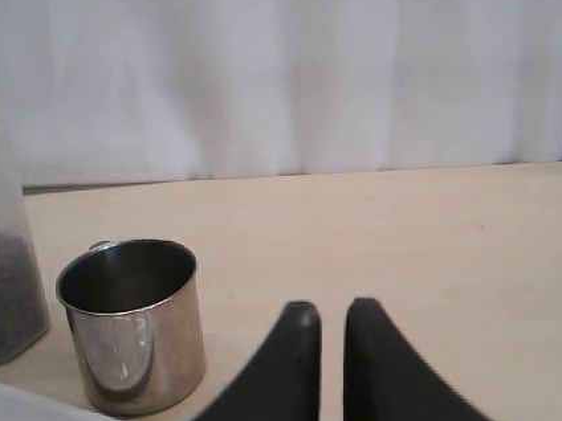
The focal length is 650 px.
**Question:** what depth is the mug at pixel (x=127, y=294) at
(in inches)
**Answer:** Close to 17.4 inches.

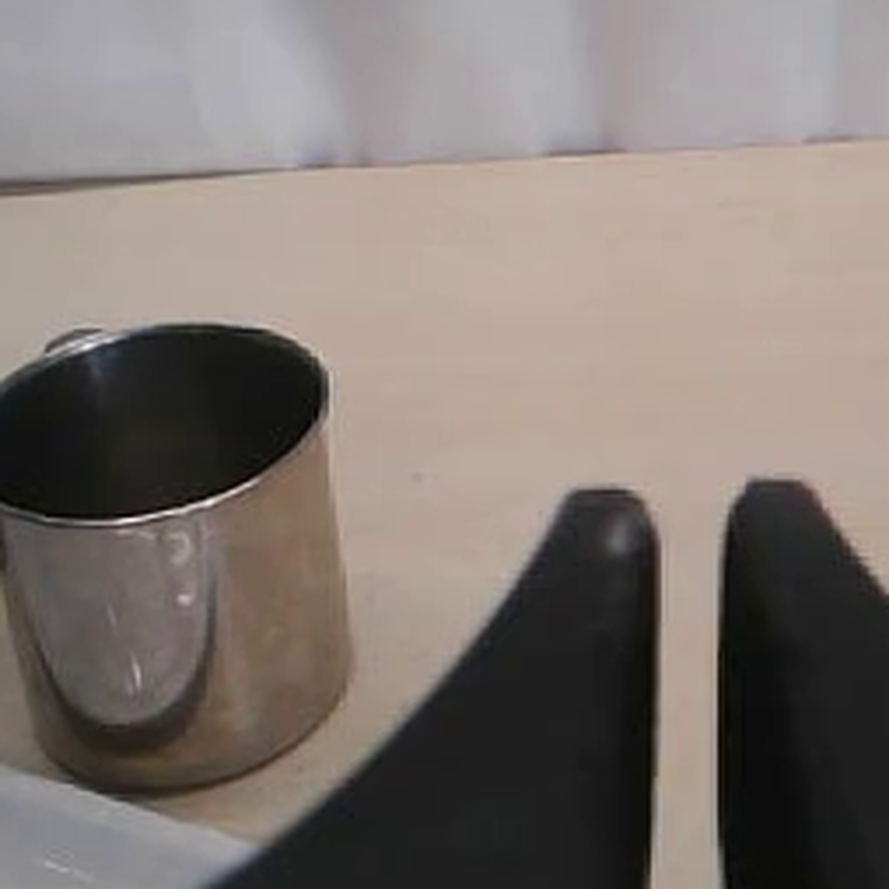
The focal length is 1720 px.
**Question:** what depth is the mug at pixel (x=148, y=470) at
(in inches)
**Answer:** Close to 17.4 inches.

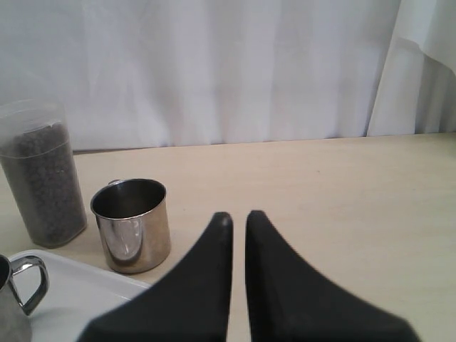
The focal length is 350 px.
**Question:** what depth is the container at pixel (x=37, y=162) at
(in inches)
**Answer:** Close to 15.5 inches.

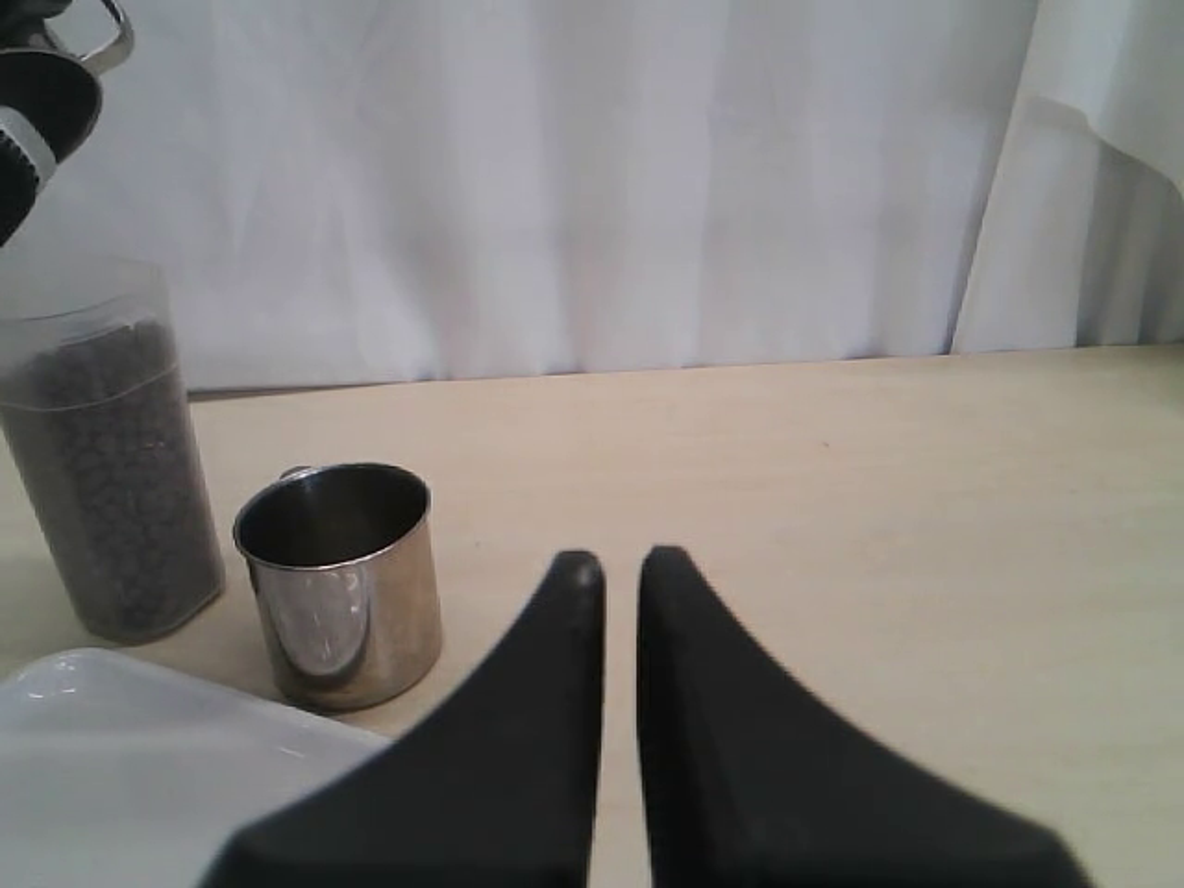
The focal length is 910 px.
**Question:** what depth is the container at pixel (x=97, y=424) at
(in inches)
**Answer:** Close to 15.6 inches.

